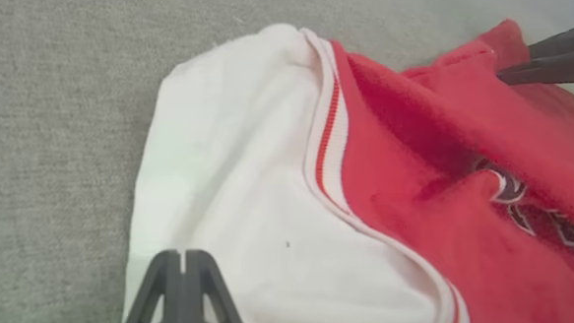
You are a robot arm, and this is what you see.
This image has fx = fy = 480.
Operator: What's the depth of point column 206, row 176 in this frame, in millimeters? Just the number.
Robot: 132
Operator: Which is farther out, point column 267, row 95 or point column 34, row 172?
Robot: point column 267, row 95
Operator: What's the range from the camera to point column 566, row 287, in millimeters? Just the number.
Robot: 204
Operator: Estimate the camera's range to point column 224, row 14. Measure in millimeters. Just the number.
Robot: 200
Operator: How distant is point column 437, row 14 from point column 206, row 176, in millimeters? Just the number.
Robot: 255
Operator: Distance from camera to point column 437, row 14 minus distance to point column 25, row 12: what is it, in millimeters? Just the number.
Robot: 196
